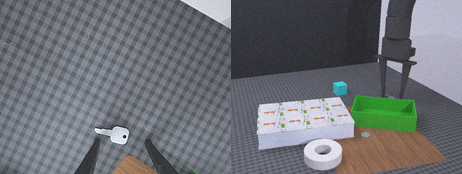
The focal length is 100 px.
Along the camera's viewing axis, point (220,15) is 97.9 centimetres out.
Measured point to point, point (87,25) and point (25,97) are 10.2 centimetres apart.
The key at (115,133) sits 11.3 centimetres from the camera.
